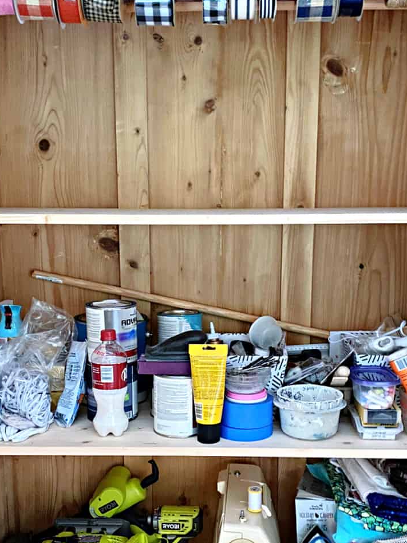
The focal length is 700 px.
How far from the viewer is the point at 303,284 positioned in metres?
1.74

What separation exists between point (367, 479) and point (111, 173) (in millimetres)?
943

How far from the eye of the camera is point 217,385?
143 cm

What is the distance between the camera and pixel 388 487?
151 centimetres

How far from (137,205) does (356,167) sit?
0.54 metres

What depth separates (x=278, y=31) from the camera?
1669 millimetres

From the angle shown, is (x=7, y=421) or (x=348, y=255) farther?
(x=348, y=255)

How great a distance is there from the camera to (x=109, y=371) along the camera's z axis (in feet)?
4.77

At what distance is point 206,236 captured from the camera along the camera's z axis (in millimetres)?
1743

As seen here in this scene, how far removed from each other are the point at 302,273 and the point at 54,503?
0.90 m

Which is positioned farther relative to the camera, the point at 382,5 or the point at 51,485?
the point at 51,485

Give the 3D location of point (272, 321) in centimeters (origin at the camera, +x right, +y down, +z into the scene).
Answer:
(17, 12, 171)

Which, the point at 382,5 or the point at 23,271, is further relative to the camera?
the point at 23,271

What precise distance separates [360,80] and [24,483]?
4.35 feet

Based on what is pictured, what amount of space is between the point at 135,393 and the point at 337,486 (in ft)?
1.70

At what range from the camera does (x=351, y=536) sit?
1.48m

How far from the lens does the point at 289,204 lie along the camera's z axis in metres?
1.70

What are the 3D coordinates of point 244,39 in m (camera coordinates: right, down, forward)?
(0.10, -0.53, 1.67)

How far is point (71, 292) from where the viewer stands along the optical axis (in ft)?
5.83

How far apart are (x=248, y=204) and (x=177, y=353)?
0.43m

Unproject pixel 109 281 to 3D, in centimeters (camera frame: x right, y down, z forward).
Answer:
(-24, 3, 176)
